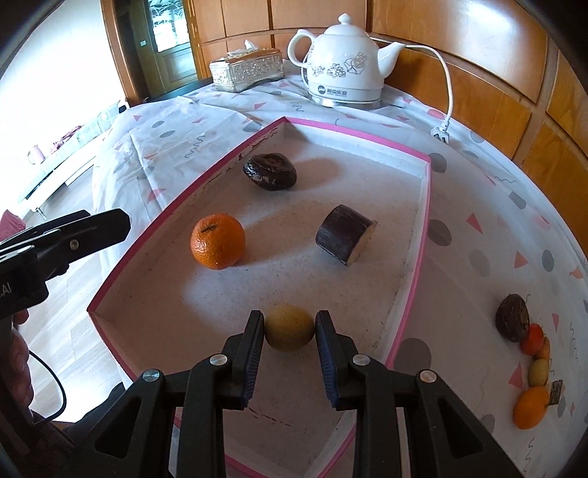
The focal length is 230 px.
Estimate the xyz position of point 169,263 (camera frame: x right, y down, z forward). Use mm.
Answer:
(-99, 6, 169)

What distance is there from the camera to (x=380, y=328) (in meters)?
0.133

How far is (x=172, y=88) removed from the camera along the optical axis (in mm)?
2695

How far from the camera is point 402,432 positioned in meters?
0.091

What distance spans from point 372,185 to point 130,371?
9.84 inches

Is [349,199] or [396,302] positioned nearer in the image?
[396,302]

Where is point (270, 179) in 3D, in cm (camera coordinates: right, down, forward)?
(-1.6, -6.4, 18.3)

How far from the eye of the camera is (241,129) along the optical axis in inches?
11.72

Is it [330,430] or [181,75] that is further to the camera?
[181,75]

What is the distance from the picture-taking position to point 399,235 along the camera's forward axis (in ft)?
0.564

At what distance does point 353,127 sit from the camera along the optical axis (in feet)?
0.841

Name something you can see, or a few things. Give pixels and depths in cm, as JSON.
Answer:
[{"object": "small round yellow-brown fruit", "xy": [289, 327], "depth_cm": 10.6}]

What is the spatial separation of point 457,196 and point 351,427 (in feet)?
0.837

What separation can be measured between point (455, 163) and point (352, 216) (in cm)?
21.0

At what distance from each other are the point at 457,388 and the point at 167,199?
1.039ft

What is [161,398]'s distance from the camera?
56mm

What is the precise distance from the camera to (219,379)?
0.222 feet
